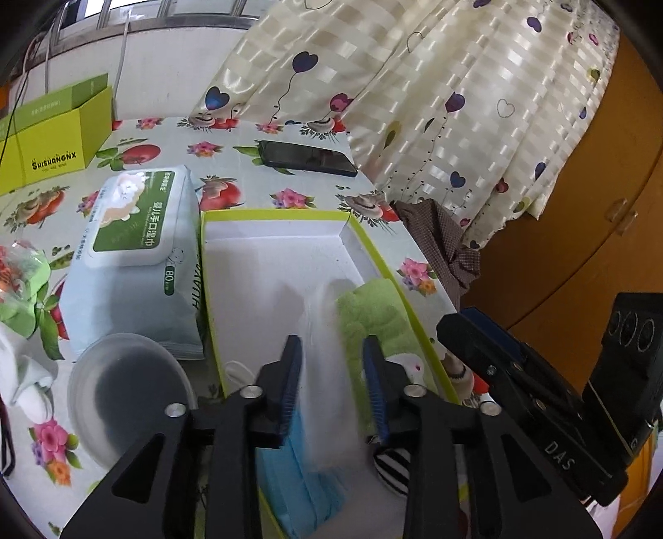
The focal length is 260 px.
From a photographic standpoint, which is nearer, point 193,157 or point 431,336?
point 431,336

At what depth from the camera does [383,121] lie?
0.483 meters

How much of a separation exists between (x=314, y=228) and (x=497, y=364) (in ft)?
0.691

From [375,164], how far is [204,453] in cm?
59.8

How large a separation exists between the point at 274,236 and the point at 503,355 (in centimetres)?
21.7

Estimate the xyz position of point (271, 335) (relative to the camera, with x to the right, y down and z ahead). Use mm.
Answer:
(-43, 42, 184)

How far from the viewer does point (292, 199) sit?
1.006 ft

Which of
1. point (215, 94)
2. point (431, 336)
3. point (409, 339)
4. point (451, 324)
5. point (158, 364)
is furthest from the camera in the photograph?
point (215, 94)

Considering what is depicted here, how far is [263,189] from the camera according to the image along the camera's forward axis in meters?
0.300

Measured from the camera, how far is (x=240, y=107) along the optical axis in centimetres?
37.8

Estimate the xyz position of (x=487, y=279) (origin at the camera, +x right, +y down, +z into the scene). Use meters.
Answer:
(0.591, 0.003, 0.824)

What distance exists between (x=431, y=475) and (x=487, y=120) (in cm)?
72.6

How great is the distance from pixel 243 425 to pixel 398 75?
1.939 ft

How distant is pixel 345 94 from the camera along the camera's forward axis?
15.45 inches

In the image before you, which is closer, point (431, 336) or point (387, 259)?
point (431, 336)

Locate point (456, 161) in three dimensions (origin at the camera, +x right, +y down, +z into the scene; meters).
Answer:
(0.351, -0.324, 0.590)

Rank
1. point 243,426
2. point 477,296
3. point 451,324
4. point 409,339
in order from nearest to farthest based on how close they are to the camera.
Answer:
1. point 243,426
2. point 451,324
3. point 409,339
4. point 477,296

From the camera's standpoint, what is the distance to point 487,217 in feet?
2.316

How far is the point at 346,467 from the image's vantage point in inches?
5.29

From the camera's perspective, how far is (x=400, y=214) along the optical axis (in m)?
0.608

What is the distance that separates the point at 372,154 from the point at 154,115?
491 millimetres

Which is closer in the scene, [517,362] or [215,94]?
[517,362]

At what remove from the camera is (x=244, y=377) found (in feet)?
0.519
